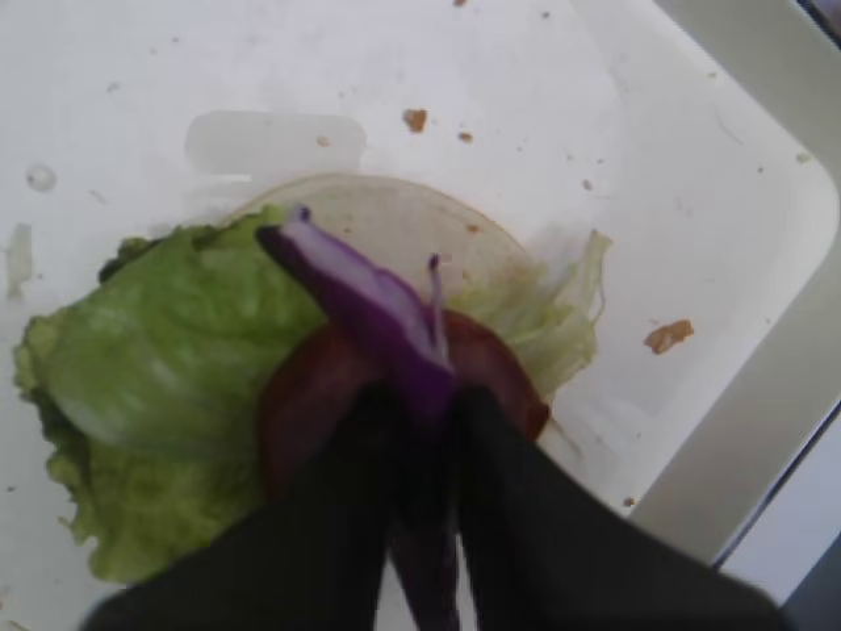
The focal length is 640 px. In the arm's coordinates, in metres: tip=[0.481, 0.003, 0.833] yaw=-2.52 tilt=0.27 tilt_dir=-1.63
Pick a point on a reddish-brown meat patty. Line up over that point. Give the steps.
Reddish-brown meat patty: pixel (308, 395)
Going straight down, the gripper lands at: (427, 433)
Offset right in the image ~ -0.021 m
Offset up in the image ~ 0.008 m
Image right, in the arm's axes = (cos(yaw), sin(yaw)) = (cos(-2.52), sin(-2.52)) = (-0.813, -0.582)
Image up, in the arm's axes = (-sin(yaw), cos(yaw)) = (0.582, -0.813)
Move = offset right * image right + offset up * image up = -0.021 * (-0.813, -0.582) + 0.008 * (0.582, -0.813) = (0.022, 0.006) m
New position = tip + move = (0.481, 0.003) + (0.022, 0.006) = (0.503, 0.009) m
Distance to move = sqrt(0.022**2 + 0.006**2) = 0.023 m
Already lined up (within 0.02 m)? 0.023 >= 0.02, so no
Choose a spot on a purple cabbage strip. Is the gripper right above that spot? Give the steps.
Purple cabbage strip: pixel (375, 303)
Going straight down, the gripper lands at: (427, 433)
Offset right in the image ~ -0.010 m
Offset up in the image ~ 0.026 m
Image right, in the arm's axes = (cos(yaw), sin(yaw)) = (cos(-2.52), sin(-2.52)) = (-0.813, -0.582)
Image up, in the arm's axes = (-sin(yaw), cos(yaw)) = (0.582, -0.813)
Move = offset right * image right + offset up * image up = -0.010 * (-0.813, -0.582) + 0.026 * (0.582, -0.813) = (0.023, -0.015) m
New position = tip + move = (0.481, 0.003) + (0.023, -0.015) = (0.504, -0.012) m
Distance to move = sqrt(0.023**2 + (-0.015)**2) = 0.027 m
Lined up (within 0.02 m)? 0.027 >= 0.02, so no
